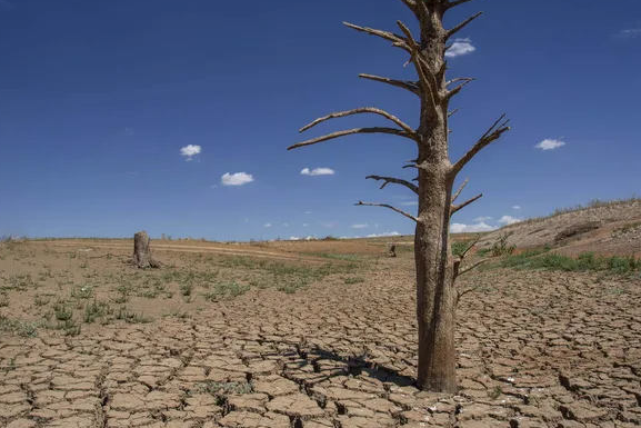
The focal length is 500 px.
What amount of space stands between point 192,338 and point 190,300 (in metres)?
2.96

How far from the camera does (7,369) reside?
462 centimetres

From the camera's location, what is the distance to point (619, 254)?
1358 centimetres

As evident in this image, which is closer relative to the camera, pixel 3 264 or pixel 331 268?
pixel 3 264

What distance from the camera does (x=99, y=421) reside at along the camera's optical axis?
362 centimetres

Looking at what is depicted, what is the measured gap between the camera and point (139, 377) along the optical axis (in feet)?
14.9

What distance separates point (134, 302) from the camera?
8.31m

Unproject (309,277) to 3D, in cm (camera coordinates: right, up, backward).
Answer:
(-36, -164, -1366)

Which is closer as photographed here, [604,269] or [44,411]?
[44,411]

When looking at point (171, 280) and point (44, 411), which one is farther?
point (171, 280)

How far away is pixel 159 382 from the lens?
4424 mm

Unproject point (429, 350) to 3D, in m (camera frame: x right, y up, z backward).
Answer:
(0.85, -1.08, -4.30)

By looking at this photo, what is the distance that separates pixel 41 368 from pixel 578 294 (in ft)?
26.1

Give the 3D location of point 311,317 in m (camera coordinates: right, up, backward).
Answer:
(-0.17, -1.49, -7.63)

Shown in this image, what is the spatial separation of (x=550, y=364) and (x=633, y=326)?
6.19 ft

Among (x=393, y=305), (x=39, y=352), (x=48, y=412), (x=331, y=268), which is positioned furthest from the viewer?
(x=331, y=268)

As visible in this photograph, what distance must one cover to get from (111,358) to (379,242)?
101 feet

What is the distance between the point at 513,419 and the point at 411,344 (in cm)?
210

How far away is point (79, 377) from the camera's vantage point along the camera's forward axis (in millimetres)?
4505

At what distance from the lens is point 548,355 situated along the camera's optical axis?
5.48 meters

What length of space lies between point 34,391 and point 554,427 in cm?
395

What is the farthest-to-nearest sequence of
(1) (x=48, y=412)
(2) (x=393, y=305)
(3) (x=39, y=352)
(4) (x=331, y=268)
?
(4) (x=331, y=268) > (2) (x=393, y=305) > (3) (x=39, y=352) > (1) (x=48, y=412)

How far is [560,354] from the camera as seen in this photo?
5.51m
